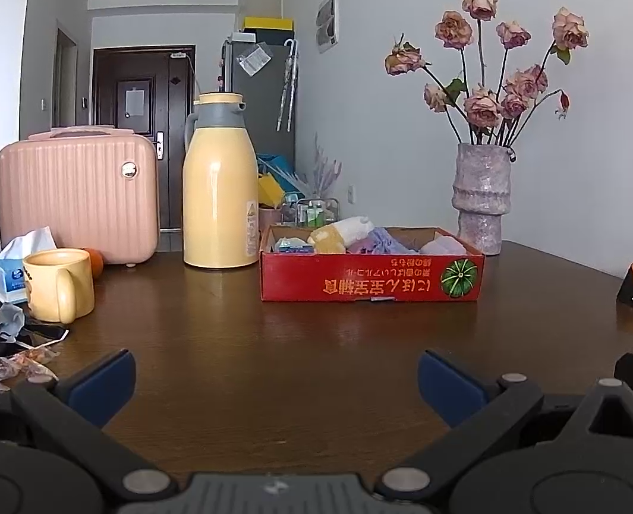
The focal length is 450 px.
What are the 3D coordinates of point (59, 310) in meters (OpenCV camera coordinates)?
(-0.304, 0.067, 0.464)

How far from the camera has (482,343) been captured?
493 mm

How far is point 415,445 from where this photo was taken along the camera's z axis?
30.9cm

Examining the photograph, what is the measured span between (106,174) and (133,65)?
4478 mm

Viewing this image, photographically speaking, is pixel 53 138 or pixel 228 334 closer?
pixel 228 334

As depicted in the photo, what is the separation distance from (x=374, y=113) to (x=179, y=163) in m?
3.344

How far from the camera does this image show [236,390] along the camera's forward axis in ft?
1.255

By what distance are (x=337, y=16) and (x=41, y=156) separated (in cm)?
213.1

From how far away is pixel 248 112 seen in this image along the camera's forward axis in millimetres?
3233

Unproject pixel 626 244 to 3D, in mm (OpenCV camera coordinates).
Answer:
(644, -19, 755)

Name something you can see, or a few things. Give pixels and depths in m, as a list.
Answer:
- red cardboard box [371,285]: 0.623 m
- yellow thermos [220,190]: 0.746 m
- flower vase [484,202]: 0.904 m
- brown table [258,356]: 0.452 m

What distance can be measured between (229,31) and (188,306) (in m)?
4.777

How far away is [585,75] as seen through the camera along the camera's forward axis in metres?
0.807

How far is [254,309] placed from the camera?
1.924ft

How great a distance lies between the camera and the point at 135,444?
290 mm

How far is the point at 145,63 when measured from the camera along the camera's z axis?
437.0 centimetres

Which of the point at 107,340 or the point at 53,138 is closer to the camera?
the point at 107,340
